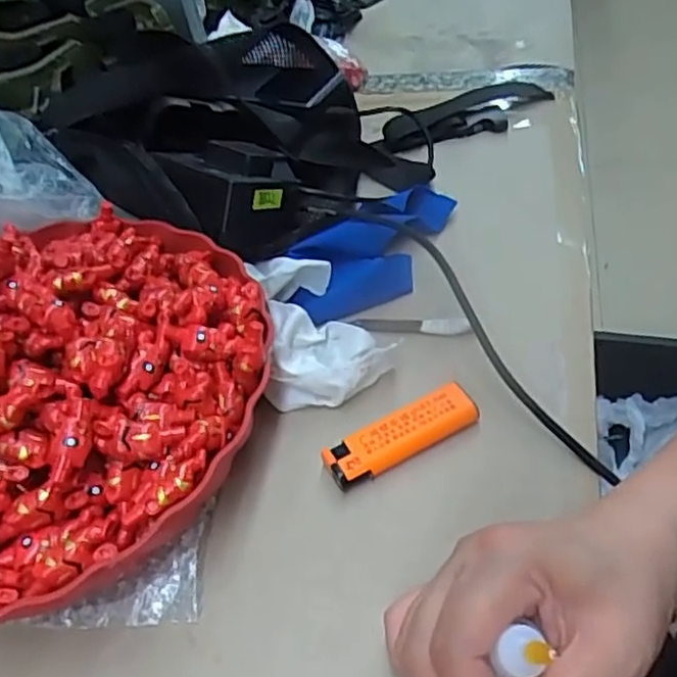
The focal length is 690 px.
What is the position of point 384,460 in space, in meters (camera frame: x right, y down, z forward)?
(0.023, 0.060, 0.340)

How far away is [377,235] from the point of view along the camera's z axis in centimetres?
44.2

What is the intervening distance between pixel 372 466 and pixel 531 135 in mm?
326

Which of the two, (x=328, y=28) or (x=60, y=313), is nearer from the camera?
(x=60, y=313)

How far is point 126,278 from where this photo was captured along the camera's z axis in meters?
0.390

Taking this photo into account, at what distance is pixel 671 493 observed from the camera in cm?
27.1

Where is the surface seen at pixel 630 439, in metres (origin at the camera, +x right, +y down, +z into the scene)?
(0.468, 0.162, 1.105)

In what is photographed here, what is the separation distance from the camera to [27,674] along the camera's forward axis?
30.4 centimetres

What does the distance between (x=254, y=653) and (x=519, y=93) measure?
18.35 inches

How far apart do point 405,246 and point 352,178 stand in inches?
3.74

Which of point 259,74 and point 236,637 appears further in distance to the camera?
point 259,74

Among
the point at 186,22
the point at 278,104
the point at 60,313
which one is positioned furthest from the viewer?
the point at 186,22

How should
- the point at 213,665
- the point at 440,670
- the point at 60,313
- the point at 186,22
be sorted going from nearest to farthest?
1. the point at 440,670
2. the point at 213,665
3. the point at 60,313
4. the point at 186,22

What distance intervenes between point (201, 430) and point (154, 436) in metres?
0.021

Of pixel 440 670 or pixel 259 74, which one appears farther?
pixel 259 74

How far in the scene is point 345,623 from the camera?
11.69 inches

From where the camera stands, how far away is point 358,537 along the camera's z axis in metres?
0.323

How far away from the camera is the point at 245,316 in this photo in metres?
0.357

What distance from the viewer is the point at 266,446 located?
370 mm

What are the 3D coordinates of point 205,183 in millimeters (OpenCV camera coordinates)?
(-82, -95, 425)

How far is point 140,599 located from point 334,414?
0.131 metres

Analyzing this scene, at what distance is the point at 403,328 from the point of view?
408 millimetres

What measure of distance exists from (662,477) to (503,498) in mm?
75
